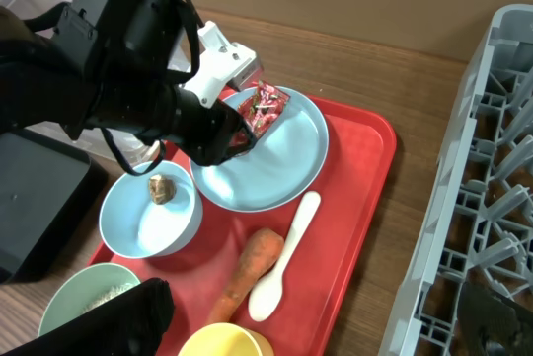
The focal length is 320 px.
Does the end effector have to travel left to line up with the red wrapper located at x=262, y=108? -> Yes
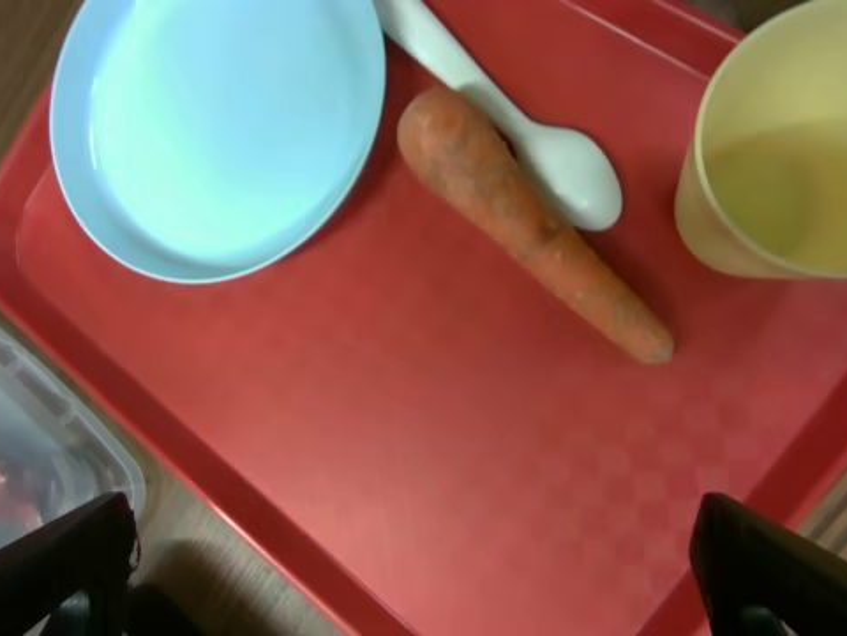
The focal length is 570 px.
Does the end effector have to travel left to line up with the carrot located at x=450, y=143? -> No
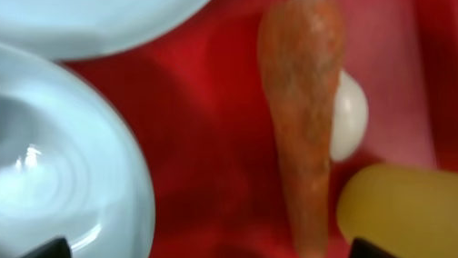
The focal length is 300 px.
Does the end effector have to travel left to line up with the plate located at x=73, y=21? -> Yes
